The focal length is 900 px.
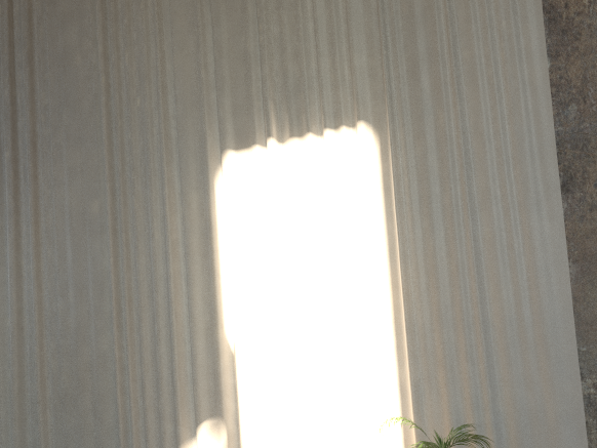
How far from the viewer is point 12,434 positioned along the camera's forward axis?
1077 centimetres

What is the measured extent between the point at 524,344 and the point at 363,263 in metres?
1.86

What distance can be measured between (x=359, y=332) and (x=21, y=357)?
443 cm

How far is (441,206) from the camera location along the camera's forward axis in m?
8.78

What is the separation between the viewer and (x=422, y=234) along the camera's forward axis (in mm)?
8839

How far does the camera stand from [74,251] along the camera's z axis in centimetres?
1080

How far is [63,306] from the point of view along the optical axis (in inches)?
425

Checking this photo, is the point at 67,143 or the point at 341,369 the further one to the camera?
the point at 67,143

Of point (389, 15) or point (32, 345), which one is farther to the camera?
point (32, 345)

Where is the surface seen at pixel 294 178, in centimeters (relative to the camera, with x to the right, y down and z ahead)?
(-3, -46, 959)

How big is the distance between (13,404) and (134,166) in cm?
317

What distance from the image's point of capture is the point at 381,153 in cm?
921

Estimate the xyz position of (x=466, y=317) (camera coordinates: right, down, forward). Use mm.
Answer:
(1585, 874, 8417)

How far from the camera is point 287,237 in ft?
31.4

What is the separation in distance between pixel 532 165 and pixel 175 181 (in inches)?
159

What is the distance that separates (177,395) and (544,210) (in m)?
4.36

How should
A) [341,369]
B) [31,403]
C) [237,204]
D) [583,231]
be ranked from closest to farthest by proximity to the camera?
[583,231] → [341,369] → [237,204] → [31,403]

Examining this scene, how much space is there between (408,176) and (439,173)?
1.03ft

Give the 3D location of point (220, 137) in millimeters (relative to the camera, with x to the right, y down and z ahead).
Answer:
(-834, -910, 10081)

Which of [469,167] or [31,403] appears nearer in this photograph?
[469,167]

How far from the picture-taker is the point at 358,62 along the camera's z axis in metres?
9.45

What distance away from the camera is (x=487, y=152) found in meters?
8.63

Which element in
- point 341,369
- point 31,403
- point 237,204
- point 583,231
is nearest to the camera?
point 583,231
